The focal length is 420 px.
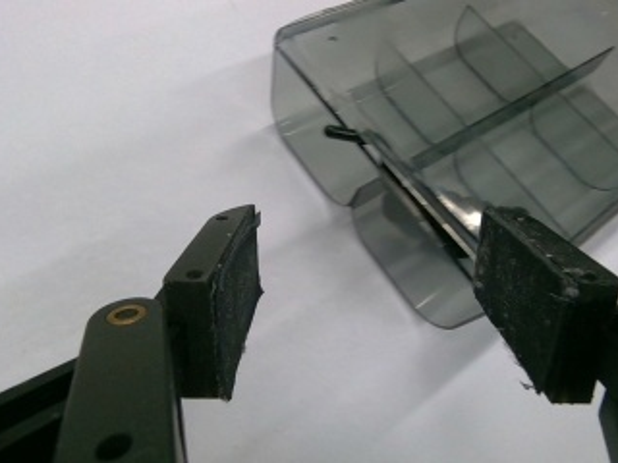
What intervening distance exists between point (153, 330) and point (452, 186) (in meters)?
0.160

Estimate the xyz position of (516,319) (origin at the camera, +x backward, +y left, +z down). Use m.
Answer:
(-0.082, -0.041, 0.018)

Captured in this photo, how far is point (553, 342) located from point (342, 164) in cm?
10.2

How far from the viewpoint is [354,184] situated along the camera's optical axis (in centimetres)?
15.8

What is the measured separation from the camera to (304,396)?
0.149 metres

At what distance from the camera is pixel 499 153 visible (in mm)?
206

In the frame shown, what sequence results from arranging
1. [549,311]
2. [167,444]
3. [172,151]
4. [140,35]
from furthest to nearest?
[140,35] → [172,151] → [549,311] → [167,444]

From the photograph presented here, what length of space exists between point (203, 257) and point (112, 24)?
18.5cm

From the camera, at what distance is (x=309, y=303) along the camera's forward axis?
0.534 ft

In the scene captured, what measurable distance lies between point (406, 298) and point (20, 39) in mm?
209

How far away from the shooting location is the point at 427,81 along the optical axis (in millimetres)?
220

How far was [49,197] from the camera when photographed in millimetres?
167

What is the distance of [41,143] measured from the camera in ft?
0.579

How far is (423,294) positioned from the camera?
0.158 meters

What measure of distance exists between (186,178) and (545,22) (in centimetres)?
22.5

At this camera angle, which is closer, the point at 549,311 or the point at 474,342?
the point at 549,311

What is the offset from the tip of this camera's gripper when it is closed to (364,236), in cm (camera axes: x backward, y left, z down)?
(-6.2, -0.8, 0.0)

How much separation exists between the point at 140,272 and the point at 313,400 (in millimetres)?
79

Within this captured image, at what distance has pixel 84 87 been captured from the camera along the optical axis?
0.191m

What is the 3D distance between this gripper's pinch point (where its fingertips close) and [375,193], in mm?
42

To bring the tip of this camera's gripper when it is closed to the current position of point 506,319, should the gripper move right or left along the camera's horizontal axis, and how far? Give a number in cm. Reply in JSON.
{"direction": "right", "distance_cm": 2.6}

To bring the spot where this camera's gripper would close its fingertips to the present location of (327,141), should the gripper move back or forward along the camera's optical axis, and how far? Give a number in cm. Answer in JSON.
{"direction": "forward", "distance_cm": 4.7}

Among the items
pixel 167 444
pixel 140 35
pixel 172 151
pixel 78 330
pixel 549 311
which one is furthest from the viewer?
pixel 140 35

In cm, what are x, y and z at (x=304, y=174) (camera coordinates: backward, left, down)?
(-18.7, 0.2, -2.5)

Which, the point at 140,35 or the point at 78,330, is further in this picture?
the point at 140,35

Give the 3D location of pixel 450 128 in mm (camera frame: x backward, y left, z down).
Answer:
(-209, -72, -52)

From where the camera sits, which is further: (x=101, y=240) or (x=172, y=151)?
(x=172, y=151)
